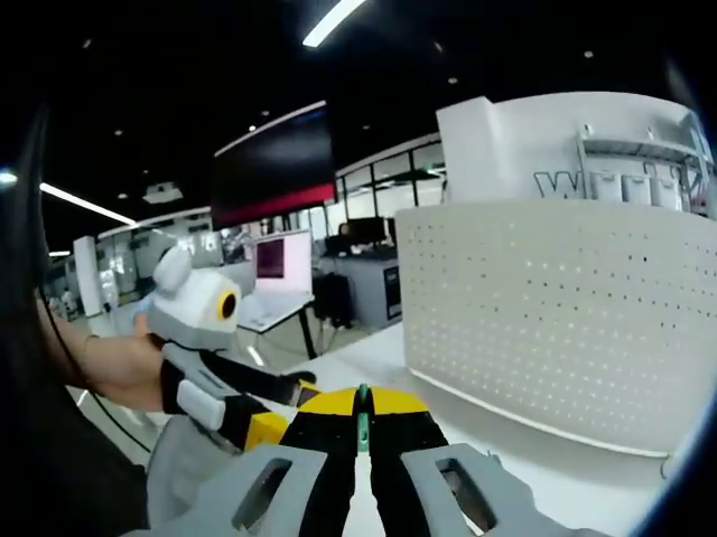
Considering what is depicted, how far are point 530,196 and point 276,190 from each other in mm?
2582

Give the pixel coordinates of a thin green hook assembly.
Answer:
[362, 418]

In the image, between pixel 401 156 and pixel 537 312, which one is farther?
pixel 401 156

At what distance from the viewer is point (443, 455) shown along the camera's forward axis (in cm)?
5.0

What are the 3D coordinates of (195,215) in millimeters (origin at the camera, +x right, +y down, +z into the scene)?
(-3834, -1417, 4338)

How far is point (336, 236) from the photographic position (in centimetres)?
305.1

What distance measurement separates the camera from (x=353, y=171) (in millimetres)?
4985

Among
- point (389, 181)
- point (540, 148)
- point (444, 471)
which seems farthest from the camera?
point (389, 181)

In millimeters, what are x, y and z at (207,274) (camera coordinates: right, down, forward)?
(-117, -2, 153)

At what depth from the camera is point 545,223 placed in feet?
0.780

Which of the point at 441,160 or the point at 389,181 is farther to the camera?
the point at 389,181

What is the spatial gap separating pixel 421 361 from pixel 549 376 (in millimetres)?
283

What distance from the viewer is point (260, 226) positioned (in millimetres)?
3861

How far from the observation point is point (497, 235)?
0.302 m

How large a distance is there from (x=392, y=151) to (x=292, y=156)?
396.4 centimetres

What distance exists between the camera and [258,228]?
4.128 metres

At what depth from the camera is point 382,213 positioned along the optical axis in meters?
4.658

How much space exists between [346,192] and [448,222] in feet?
17.530
